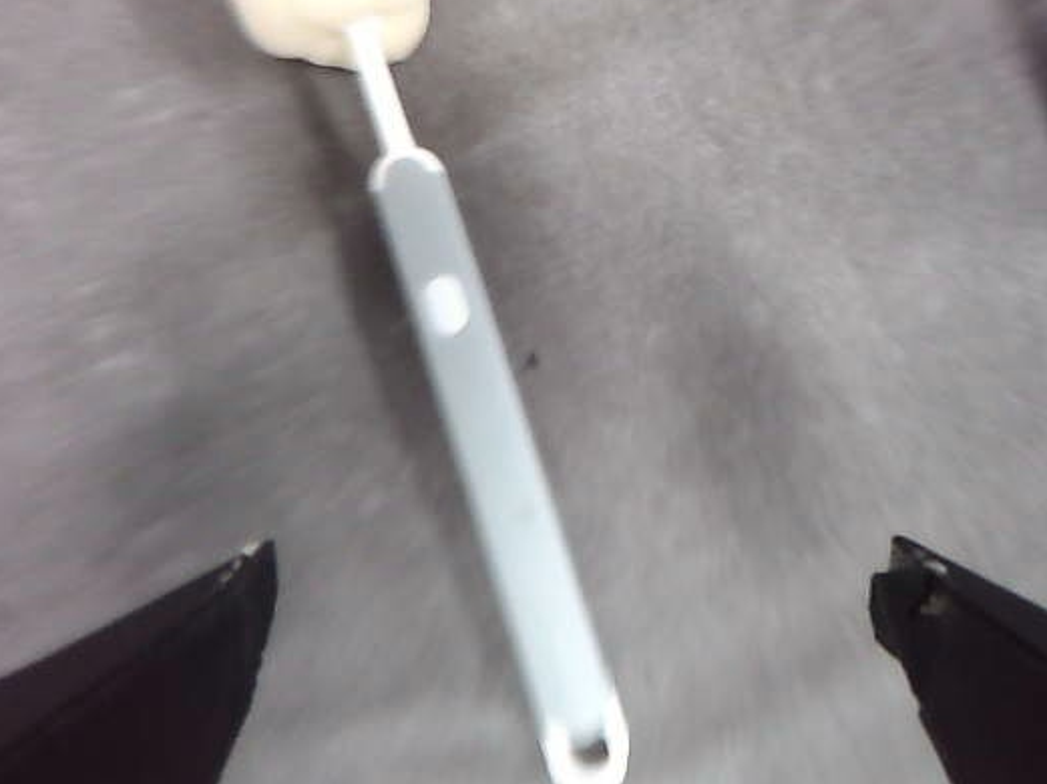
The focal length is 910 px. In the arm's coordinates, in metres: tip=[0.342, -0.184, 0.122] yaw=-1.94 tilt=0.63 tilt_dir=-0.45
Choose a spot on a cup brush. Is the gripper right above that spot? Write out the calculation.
Cup brush: at (497, 469)
Where the gripper would land: (561, 601)
Offset right in the picture ~ -0.016 m
Offset up in the picture ~ 0.032 m
Picture right, in the arm's axes = (cos(yaw), sin(yaw)) = (cos(-1.94), sin(-1.94)) = (-0.361, -0.933)
Picture up, in the arm's axes = (-sin(yaw), cos(yaw)) = (0.933, -0.361)
Move = offset right * picture right + offset up * picture up = -0.016 * (-0.361, -0.933) + 0.032 * (0.933, -0.361) = (0.036, 0.003) m
New position = tip + move = (0.342, -0.184) + (0.036, 0.003) = (0.378, -0.181) m
Distance to move = sqrt(0.036**2 + 0.003**2) = 0.036 m
Lined up (within 0.02 m)? 0.036 >= 0.02, so no
